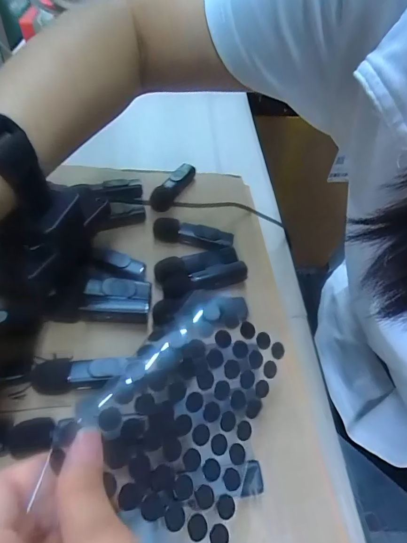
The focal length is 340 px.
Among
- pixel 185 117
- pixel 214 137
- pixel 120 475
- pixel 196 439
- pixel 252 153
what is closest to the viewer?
pixel 120 475

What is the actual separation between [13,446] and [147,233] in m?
0.175

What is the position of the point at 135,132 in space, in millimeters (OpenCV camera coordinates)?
(-68, -138, 341)

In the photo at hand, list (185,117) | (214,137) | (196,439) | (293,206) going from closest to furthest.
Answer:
(196,439)
(185,117)
(214,137)
(293,206)

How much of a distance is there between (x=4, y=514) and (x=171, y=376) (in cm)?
8.0

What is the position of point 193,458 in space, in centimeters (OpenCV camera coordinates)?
(-0.5, 8.9, 16.4)

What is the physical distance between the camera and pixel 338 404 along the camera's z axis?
0.376 metres

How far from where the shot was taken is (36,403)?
7.71 inches

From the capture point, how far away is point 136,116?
31.6 cm

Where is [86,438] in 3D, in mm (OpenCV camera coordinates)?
(-48, 68, 141)

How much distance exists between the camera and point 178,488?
0.156 metres

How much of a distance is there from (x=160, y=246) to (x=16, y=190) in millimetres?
133

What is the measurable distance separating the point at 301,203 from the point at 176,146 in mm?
705

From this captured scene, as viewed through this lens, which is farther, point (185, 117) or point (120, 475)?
point (185, 117)

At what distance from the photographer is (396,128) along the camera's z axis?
154 mm

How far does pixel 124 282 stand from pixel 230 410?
0.110m

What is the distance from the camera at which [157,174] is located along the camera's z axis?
1.107ft

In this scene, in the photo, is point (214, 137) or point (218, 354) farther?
point (214, 137)

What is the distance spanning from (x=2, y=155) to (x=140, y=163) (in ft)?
0.840

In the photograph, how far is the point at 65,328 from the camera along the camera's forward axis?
0.225 metres

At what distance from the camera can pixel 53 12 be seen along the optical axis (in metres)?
0.471

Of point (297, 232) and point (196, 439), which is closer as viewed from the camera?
point (196, 439)

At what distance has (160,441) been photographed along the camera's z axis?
0.523 feet
